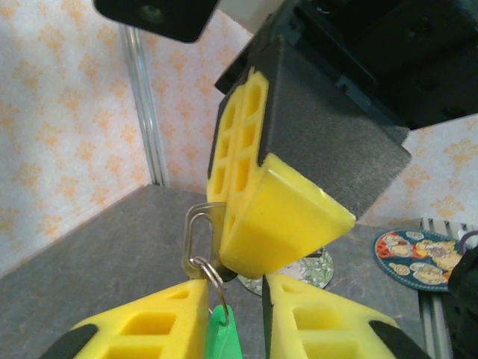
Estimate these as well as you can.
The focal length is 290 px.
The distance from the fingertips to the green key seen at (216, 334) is 15 millimetres.
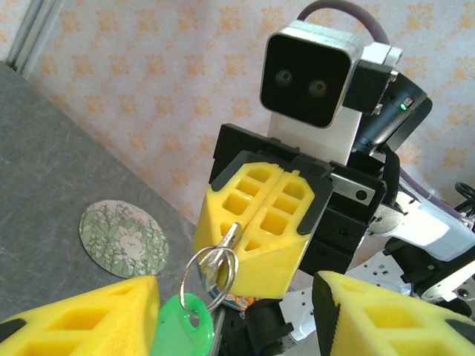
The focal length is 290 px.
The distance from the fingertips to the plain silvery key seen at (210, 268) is 14 millimetres.
